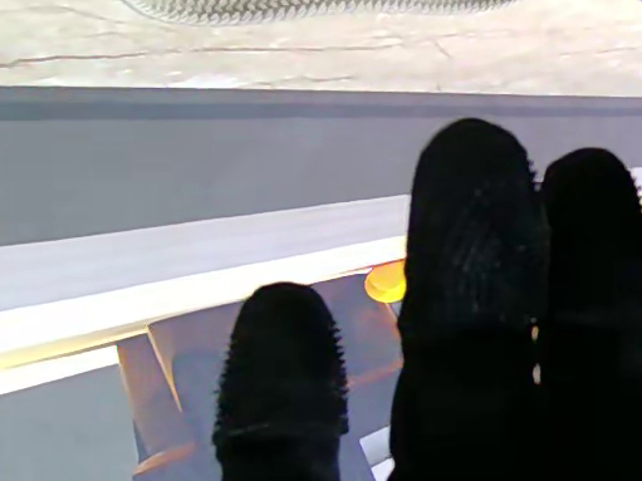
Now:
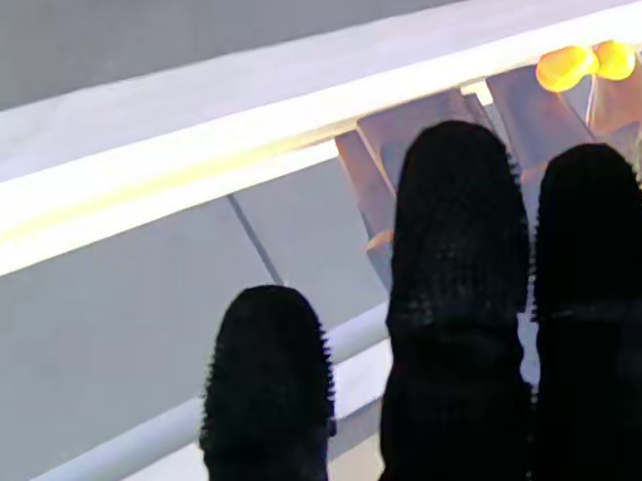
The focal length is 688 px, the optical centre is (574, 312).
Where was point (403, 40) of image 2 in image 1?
[221, 243]
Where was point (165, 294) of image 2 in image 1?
out of view
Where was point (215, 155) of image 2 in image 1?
out of view
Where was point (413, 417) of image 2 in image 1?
on the gripper
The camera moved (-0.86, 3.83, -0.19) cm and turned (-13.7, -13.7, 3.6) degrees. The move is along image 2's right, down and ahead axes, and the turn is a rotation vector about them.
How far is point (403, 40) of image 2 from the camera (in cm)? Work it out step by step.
In image 1: (221, 243)
Lens distortion: small
Without the rotation = (221, 243) rotated by (13.7, 13.7, -3.6) degrees = (390, 100)
Parallax in y = 100 - 40 = 60 px
Pixels from centre = 100 - 312 = -212 px
Depth = (focal length × move down - pixels from centre × move ahead) / parallax = (688 × 3.83 - (-212) × (-0.19)) / 60 = (2635.04 - 40.28) / 60 = 2594.76 / 60 = 43.2 cm
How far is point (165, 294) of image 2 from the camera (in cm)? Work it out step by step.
In image 1: out of view, so can't triangulate
Estimated depth ≈ 33.4 cm
